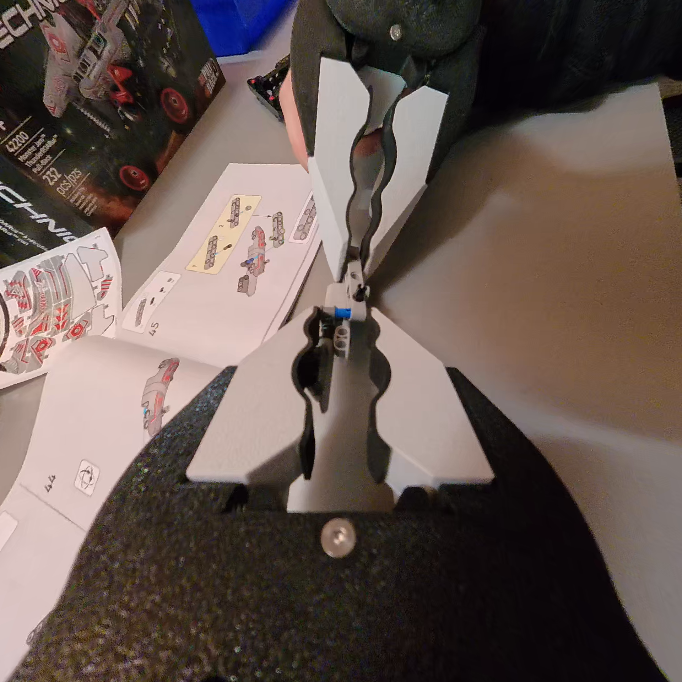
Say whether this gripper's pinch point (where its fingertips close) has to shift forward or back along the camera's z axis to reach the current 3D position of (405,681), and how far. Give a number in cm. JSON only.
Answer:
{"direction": "back", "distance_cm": 11.6}

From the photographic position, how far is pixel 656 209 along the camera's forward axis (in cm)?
17.5

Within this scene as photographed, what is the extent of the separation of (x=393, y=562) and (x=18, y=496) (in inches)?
9.66

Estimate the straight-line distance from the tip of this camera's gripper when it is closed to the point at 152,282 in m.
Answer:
0.17

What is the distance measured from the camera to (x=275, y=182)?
10.05 inches

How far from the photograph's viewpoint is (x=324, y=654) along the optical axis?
38 mm

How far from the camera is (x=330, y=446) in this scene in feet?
0.50

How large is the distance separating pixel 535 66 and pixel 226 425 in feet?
0.97

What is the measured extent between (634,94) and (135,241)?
0.42m

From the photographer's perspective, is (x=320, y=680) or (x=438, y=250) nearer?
(x=320, y=680)

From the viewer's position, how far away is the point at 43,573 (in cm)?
15.1

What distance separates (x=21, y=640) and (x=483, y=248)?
1.074ft

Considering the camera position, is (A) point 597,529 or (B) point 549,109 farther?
(B) point 549,109

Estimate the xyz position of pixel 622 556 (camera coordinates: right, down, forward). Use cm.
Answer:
(11.2, 8.6, 11.4)

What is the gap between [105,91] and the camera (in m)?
0.24

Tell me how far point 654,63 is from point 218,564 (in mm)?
362

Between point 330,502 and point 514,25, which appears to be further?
point 514,25

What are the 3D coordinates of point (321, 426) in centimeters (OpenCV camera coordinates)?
(-1.1, 4.7, 15.9)

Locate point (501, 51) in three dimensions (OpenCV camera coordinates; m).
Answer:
(0.109, -0.196, 0.194)

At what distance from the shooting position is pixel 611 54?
191 millimetres

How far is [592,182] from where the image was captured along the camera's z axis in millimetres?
192

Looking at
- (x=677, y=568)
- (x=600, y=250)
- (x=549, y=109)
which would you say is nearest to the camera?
(x=677, y=568)

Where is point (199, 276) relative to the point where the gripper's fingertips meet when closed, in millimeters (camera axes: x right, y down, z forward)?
(-109, -35, 68)

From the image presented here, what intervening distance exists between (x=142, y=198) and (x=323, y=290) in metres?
0.23

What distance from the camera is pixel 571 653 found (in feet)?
0.13

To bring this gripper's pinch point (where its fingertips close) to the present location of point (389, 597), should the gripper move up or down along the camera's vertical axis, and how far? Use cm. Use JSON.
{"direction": "down", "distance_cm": 5.3}

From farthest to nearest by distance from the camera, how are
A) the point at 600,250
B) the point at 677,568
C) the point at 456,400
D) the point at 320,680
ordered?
1. the point at 600,250
2. the point at 677,568
3. the point at 456,400
4. the point at 320,680
